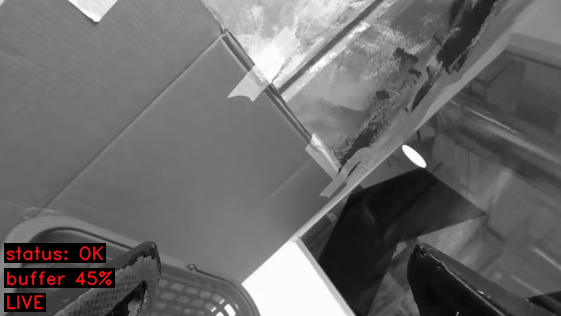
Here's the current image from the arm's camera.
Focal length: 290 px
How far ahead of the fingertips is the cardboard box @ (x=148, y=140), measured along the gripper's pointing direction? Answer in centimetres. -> Approximately 37.0 cm.
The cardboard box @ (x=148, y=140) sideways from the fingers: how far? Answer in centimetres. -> Left by 22.5 cm.
